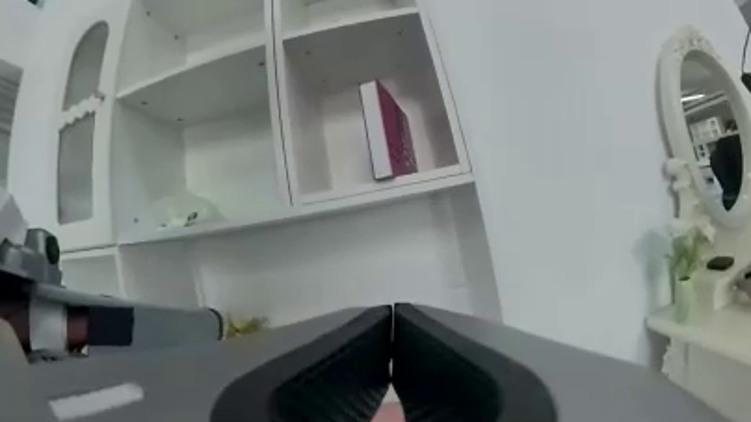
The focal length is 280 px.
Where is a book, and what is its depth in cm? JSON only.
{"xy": [391, 147], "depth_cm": 43.6}
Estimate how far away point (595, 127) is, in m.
0.67
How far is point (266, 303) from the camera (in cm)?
61.5
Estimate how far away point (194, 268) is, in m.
0.61
